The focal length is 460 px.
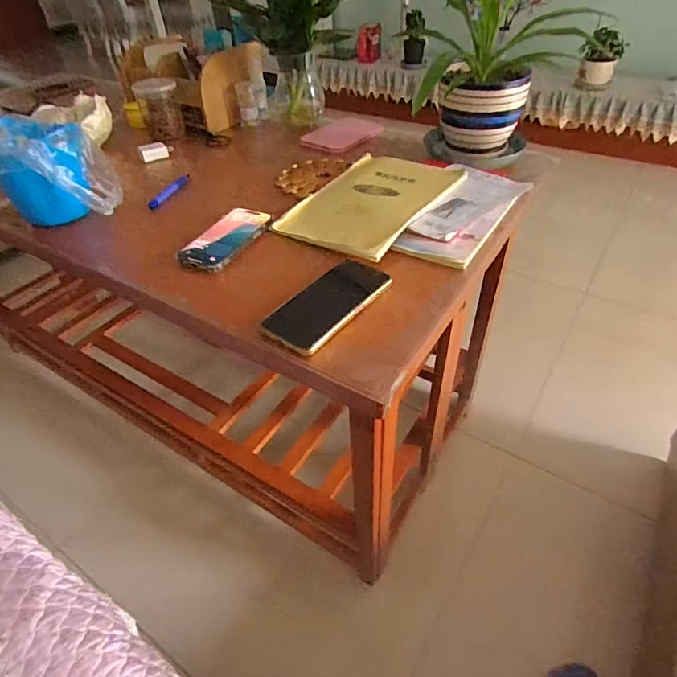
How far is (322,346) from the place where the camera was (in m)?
0.48

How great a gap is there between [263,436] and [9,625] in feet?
1.77

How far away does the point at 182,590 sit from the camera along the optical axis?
43.55 inches

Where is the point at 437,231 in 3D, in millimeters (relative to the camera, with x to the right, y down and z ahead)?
(130, -139, 595)

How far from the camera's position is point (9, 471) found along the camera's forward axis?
1315mm

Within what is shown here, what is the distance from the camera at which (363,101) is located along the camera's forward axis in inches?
38.21

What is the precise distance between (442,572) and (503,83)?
1065 mm

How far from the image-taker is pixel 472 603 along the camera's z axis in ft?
3.49

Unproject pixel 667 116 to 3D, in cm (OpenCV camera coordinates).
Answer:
(156.3, -105.6, 216.3)

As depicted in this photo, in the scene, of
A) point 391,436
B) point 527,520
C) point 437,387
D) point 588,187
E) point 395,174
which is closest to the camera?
point 391,436

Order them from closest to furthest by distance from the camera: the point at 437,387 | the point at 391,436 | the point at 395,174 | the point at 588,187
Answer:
the point at 391,436 → the point at 395,174 → the point at 437,387 → the point at 588,187

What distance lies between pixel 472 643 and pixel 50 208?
115.1 cm

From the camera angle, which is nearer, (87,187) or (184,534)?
(87,187)

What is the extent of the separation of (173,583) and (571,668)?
87.9cm

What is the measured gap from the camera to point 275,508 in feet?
3.30

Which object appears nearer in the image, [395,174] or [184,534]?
[395,174]

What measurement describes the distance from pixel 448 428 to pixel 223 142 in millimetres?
850

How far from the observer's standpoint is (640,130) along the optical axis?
7.387 ft

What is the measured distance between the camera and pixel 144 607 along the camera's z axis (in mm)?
1078

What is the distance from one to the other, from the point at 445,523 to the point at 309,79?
1.11m

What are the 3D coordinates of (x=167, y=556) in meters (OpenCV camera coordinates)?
(-0.424, 0.542, 1.131)

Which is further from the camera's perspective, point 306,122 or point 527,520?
point 527,520

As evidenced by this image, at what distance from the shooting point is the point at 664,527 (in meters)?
0.98
